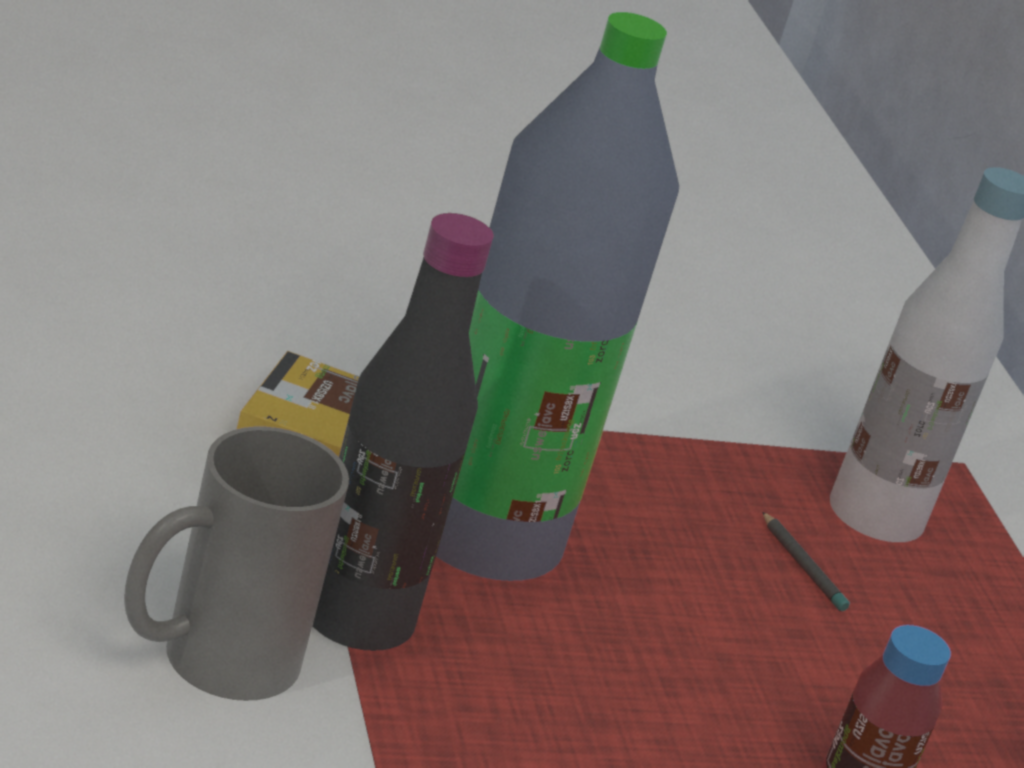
(1) Along the optical axis, what's the offset from the mug near (246, 563) to the bottle near (932, 374) in centimetres? Roughly is fine.
Solution: 25
(2) Depth estimate for the pen near (807, 563), please. [centimetres] Roughly is fine.
Solution: 134
(3) Estimate how far from the lens the point at (843, 516) is. [centimetres] Roughly is fine.
Solution: 140
(4) Estimate how far the bottle near (932, 374) lies from the mug near (246, 563) in the physical scene. [centimetres] Roughly is fine.
Solution: 45
(5) Based on this photo, what's the distance between the pen near (807, 563) and the point at (357, 503) in centimetres? Roughly is fine.
Solution: 32
(6) From this vantage point, how far off is the point at (212, 436) in centimetres? Roughly is fine.
Solution: 131
(7) How distant is the point at (533, 559) from the point at (188, 598) in centimetres? Roughly is fine.
Solution: 22
(8) distance camera the point at (533, 559)
[centimetres] Roughly is fine.
Solution: 126
